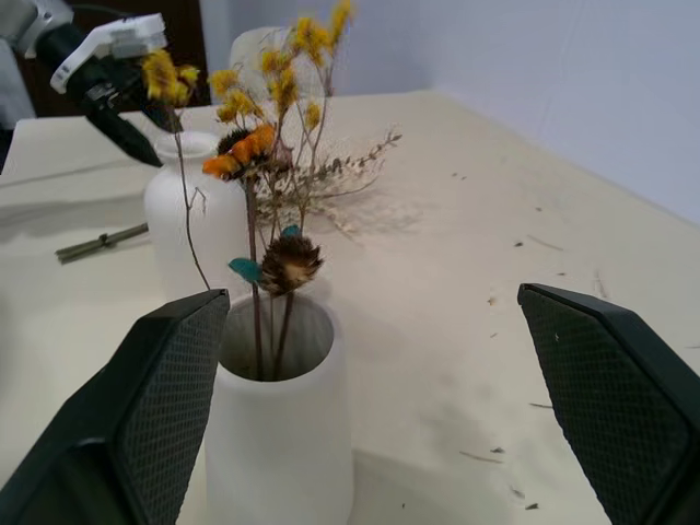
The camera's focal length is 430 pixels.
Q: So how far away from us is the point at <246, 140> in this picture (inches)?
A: Roughly 7.1in
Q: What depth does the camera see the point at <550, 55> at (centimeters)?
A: Roughly 69.6cm
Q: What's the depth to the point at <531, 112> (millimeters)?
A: Roughly 754mm
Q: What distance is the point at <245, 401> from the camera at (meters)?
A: Roughly 0.168m
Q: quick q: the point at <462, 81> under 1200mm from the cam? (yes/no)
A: Yes
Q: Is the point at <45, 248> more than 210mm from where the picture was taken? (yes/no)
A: Yes
